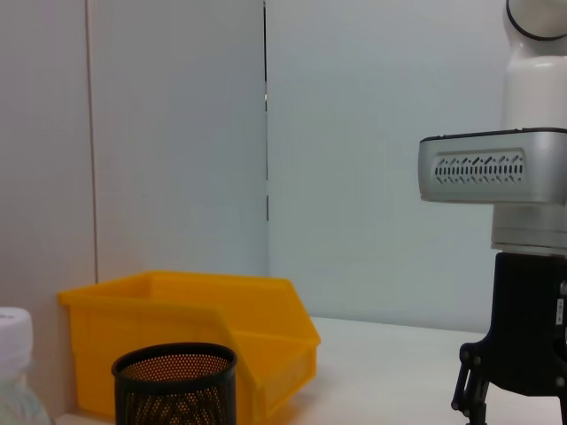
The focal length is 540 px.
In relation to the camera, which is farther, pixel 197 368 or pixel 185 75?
pixel 185 75

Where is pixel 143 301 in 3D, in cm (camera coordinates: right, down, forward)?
(-11.8, 7.6, 47.4)

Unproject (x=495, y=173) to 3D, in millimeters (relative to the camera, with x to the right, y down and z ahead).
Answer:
(123, -24, 306)

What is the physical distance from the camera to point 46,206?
50.4cm

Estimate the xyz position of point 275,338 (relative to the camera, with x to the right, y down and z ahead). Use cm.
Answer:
(-0.2, 12.5, 54.5)

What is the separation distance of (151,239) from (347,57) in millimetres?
431

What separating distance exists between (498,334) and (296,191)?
1.883ft

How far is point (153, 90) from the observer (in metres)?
0.644

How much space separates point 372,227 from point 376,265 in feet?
0.192

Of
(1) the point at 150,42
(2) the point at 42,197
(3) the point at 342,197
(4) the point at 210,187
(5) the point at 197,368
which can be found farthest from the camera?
(3) the point at 342,197

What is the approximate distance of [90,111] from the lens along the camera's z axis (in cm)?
55.3

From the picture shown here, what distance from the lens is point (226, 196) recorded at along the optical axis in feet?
2.612

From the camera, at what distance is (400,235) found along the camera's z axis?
2.706ft

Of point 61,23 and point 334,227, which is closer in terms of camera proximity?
point 61,23

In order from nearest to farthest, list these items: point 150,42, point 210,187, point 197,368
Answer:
1. point 197,368
2. point 150,42
3. point 210,187

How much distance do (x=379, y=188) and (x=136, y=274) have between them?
1.317 feet

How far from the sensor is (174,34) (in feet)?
2.240

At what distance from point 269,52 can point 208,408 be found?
2.267 feet

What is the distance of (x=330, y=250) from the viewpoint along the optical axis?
87.3 cm

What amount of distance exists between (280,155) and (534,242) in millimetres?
611

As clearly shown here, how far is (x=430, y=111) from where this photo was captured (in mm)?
798

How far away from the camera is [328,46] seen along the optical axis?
85.8 centimetres

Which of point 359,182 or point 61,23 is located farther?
point 359,182
